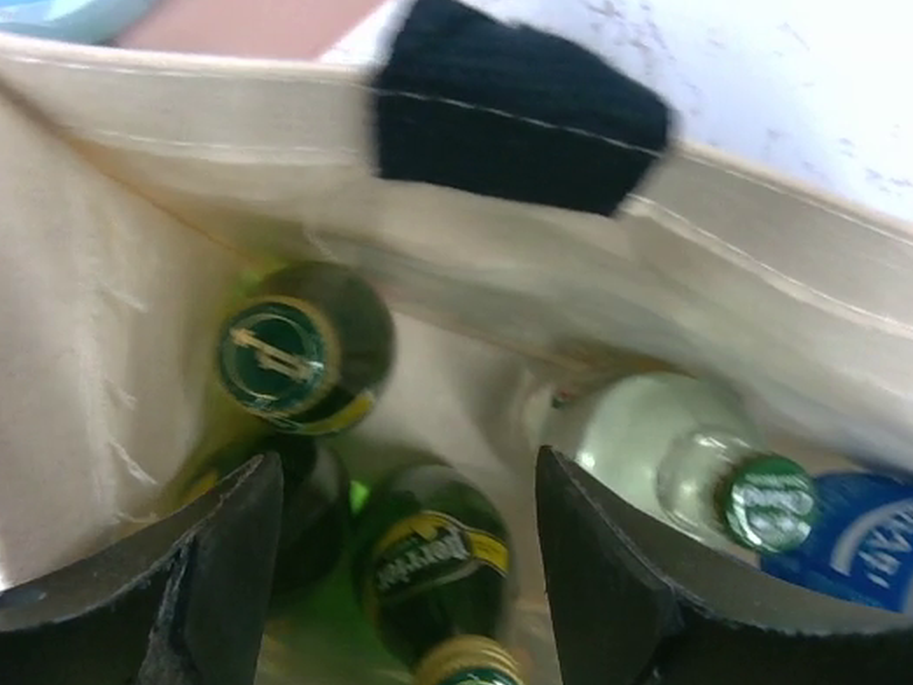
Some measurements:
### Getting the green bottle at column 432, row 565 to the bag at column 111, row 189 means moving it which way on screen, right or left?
left

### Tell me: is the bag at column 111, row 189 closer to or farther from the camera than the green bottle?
closer

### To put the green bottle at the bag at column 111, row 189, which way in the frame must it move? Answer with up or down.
up

